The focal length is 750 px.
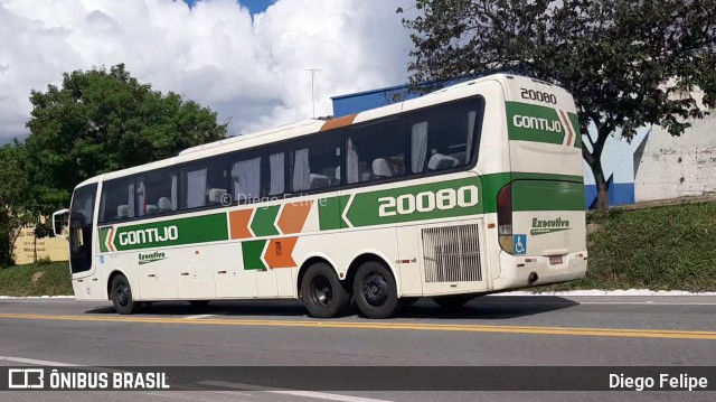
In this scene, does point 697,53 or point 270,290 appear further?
point 697,53

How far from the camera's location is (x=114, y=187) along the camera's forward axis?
17203 millimetres

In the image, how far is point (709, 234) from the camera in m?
15.2

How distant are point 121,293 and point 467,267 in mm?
9852

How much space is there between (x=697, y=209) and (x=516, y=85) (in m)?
8.46

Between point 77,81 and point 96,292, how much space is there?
15.6 metres

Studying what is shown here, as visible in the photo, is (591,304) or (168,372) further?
(591,304)

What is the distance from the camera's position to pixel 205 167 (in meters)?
14.6

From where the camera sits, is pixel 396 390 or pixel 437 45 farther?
pixel 437 45

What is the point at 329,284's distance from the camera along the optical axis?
12523 mm

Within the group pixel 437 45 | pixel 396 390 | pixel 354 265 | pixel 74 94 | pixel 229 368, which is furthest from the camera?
pixel 74 94

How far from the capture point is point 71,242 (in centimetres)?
1862

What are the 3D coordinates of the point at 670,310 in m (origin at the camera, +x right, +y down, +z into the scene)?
(4.66, 1.64, 11.12)

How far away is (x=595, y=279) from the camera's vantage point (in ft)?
51.9

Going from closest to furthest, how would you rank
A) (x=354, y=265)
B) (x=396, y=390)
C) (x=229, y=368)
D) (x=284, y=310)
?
(x=396, y=390), (x=229, y=368), (x=354, y=265), (x=284, y=310)

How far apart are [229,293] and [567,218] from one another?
259 inches

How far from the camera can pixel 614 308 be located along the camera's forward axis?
1182 cm

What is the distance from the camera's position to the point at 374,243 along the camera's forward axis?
11.6 metres

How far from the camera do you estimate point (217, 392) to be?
7414mm

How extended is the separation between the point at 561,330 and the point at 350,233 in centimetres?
391

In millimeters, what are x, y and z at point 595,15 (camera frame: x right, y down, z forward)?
(5537, -4325, 17375)

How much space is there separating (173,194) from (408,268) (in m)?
6.28

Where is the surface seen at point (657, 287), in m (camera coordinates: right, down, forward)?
(5.94, 1.71, 14.81)
